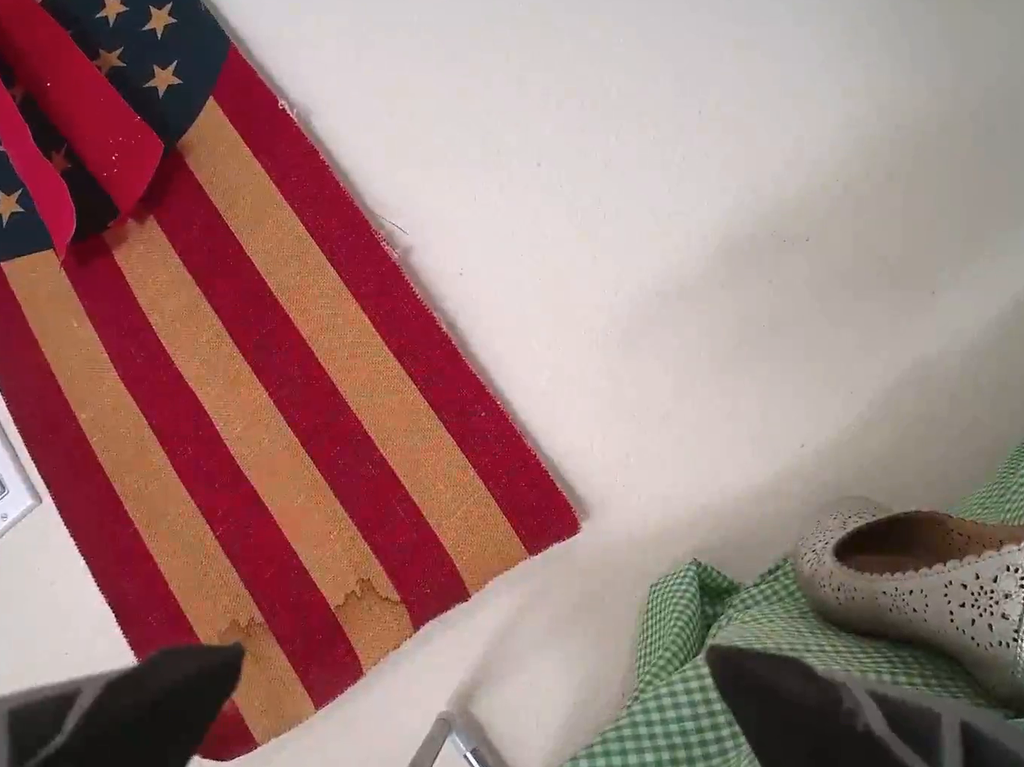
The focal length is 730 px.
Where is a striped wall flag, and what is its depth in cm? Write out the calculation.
Location: (276, 462)
Endpoints: (30, 453), (367, 220)
Span in pixels = sqrt((367 - 30)**2 + (453 - 220)**2) = 410 px
Real span ~ 33.5 cm
Distance from the camera = focal length * real span / span in pixels = 730 * 33.5 / 410 = 59.6 cm
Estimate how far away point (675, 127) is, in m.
0.55
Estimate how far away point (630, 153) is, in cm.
54.9
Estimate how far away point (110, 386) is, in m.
0.58
